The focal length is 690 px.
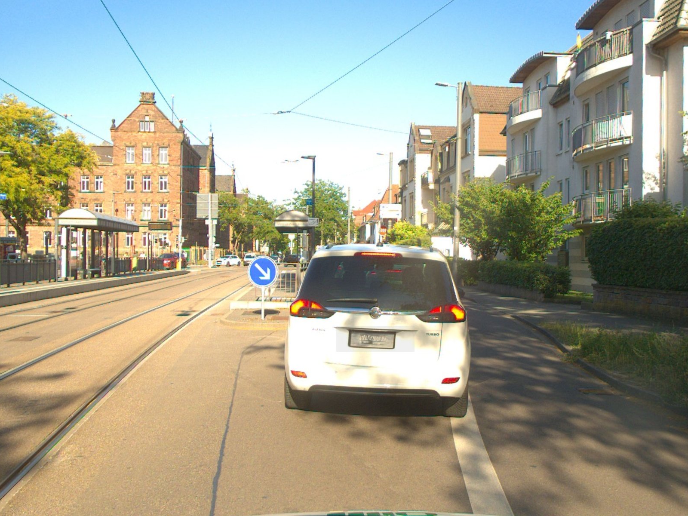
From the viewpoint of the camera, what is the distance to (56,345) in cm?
1162

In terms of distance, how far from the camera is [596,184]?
2897 cm

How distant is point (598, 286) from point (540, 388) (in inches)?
452

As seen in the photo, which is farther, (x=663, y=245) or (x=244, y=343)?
(x=663, y=245)

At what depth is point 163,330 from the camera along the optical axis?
46.6 ft

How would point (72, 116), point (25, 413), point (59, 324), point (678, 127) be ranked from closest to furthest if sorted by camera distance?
point (25, 413)
point (59, 324)
point (72, 116)
point (678, 127)

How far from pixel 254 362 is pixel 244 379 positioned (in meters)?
1.41

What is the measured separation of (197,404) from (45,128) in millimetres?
54685

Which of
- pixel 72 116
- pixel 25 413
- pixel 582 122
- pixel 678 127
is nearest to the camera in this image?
pixel 25 413

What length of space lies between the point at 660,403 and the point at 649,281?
9465 millimetres

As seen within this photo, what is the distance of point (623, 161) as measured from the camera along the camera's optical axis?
26773 mm

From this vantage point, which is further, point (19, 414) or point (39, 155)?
point (39, 155)

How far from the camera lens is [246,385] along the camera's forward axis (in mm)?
8157

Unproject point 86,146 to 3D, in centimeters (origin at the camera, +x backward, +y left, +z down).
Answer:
(-5689, 2113, -870)

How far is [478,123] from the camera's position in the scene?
49.9 m

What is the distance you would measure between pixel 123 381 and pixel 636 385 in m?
6.27

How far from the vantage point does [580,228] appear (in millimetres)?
30432

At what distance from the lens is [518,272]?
25.6 m

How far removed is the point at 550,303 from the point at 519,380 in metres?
13.9

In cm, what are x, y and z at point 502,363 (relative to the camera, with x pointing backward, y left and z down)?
(-1056, -242, 153)

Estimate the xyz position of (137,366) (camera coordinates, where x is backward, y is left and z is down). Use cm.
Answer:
(-972, 289, 144)

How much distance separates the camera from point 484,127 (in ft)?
164
